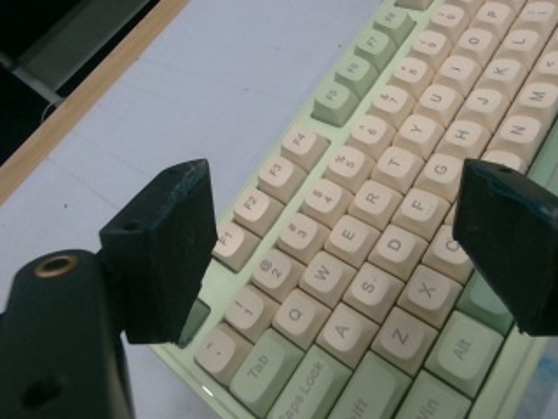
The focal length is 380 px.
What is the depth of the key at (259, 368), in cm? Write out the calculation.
Physical size ≈ 1.7 cm
Opposite edges: (245, 359), (283, 385)
Size in pixels = √((283 − 245)² + (385 − 359)²) = 46 px
Distance from the camera = focal length × physical size / size in pixels = 380 × 1.7 / 46 = 14.0 cm
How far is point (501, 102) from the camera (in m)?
0.16
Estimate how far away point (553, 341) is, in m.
0.14
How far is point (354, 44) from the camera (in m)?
0.20
